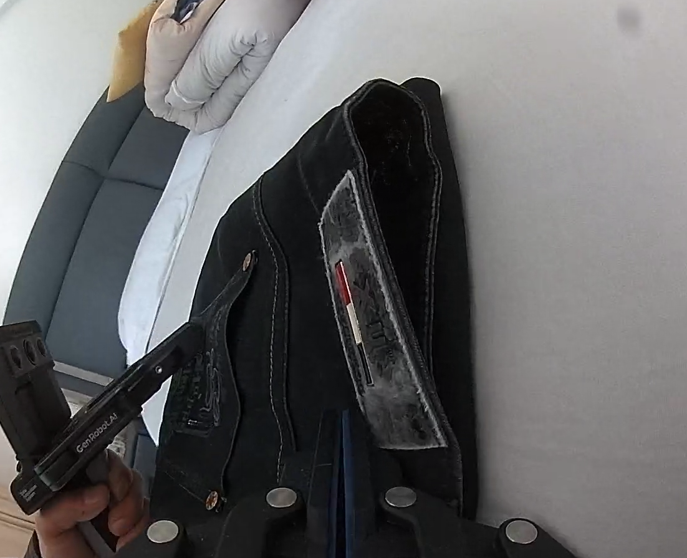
### What's the z-distance of the spot at <98, 219> from the camera? Measure in metres.
About 1.63 metres

### What's the distance from my viewpoint to the spot at <43, 289>? Measure in metres.
About 1.42 metres

### What depth does the camera see the spot at <122, 129> at? Measure in metres.
About 1.76 metres

### Along the viewing direction, how far away is the spot at <55, 506>? Measure in metres.
About 0.14 metres

### Measure the straight-line distance from the spot at <43, 289> to the spot at <426, 510>. Measure in metres.
About 2.00 metres

### Next, the distance between the spot at <51, 225> and the spot at <98, 219>. Measure in metres.
About 0.27 metres

